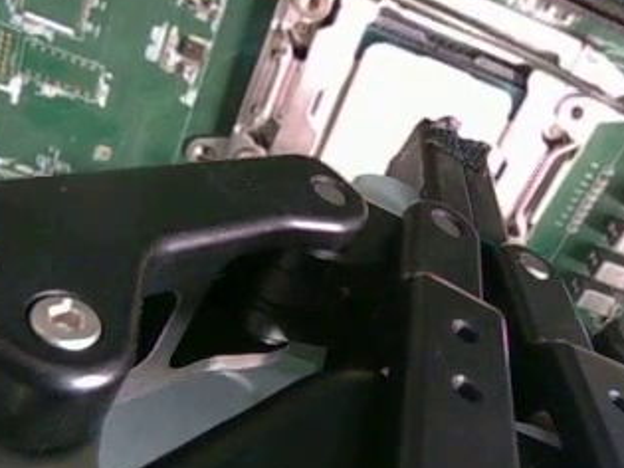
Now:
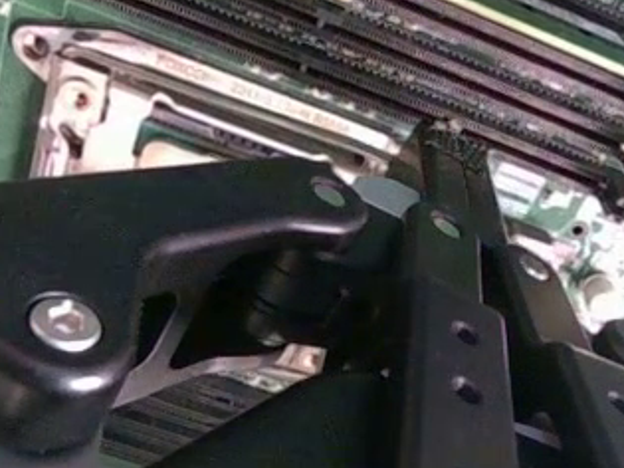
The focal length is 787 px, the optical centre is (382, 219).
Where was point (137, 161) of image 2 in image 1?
[356, 63]
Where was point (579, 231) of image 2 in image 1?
out of view
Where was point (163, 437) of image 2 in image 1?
hidden
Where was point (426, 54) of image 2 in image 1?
out of view
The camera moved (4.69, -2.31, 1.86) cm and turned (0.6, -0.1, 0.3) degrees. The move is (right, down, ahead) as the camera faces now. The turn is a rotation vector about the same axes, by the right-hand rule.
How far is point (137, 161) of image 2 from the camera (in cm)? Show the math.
Same point in image 1: (356, 63)
Lens distortion: small
With the camera's turn undone = (356, 63) rotated by (-0.6, 0.1, -0.3) degrees = (357, 72)
Shift in x = 357 − 137 = 220 px
Pixels from centre = 357 − 382 = -25 px
Depth = (focal length × move right − pixels from centre × move ahead) / shift = (787 × 4.69 − (-25) × 1.86) / 220 = (3691.03 − (-46.5)) / 220 = 3737.53 / 220 = 17.0 cm
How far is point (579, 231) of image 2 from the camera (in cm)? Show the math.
Same point in image 1: out of view, so can't triangulate
Estimated depth ≈ 18.4 cm
